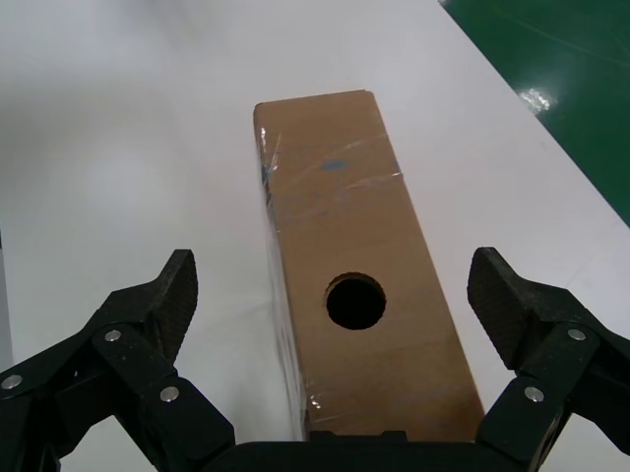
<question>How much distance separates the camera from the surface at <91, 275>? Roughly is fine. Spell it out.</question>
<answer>Thirty-nine centimetres</answer>
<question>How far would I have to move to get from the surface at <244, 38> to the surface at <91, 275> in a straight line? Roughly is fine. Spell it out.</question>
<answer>Thirty-four centimetres</answer>
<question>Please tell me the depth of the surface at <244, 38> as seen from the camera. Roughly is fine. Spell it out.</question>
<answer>Fifty-three centimetres</answer>
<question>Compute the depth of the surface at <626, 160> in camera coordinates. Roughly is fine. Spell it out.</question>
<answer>One hundred twenty centimetres</answer>
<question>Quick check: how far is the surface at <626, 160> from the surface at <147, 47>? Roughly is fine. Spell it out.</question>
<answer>One hundred twenty-seven centimetres</answer>
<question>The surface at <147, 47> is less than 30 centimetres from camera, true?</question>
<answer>No</answer>
